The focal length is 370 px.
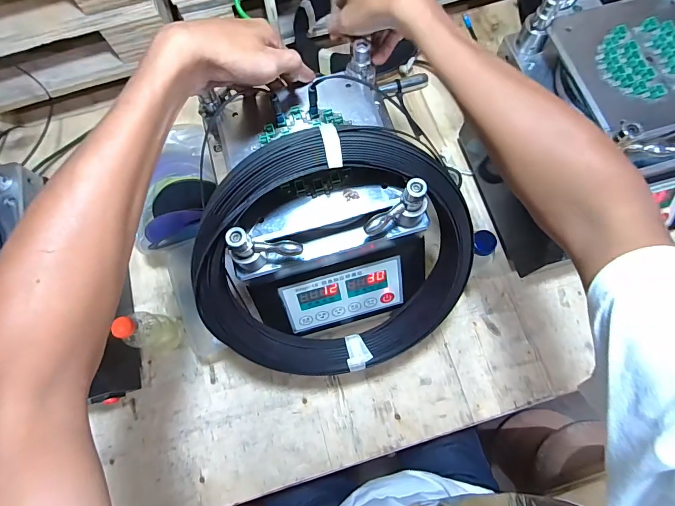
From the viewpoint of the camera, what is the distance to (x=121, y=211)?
9.60 inches

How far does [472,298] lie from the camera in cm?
61.5

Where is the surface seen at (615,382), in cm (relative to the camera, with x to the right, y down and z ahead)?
(18.0, 8.4, 24.0)

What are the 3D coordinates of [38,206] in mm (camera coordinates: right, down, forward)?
(-179, -28, 222)

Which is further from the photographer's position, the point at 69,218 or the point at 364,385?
the point at 364,385

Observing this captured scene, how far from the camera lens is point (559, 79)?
0.438 meters

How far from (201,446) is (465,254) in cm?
48.0

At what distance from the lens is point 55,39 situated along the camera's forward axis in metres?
0.711

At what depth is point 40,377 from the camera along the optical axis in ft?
0.668

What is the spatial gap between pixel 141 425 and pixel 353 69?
59.4 centimetres

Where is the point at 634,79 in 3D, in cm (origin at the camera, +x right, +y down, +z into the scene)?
(31.8, -18.6, 39.7)

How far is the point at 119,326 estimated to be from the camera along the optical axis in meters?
0.485

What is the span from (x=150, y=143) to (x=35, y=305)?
4.97 inches

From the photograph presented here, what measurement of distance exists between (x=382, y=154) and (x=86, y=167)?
23.5cm

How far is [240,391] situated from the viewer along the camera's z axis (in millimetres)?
584

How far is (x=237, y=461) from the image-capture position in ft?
1.825

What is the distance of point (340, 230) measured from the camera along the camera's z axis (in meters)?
0.395

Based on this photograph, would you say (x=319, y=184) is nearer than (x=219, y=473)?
Yes

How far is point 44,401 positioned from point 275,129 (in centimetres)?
30.4

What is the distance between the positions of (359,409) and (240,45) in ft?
1.662

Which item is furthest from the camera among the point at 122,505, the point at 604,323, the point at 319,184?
the point at 122,505

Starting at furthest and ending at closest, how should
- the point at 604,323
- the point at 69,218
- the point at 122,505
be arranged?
the point at 122,505, the point at 604,323, the point at 69,218

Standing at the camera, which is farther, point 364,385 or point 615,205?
point 364,385
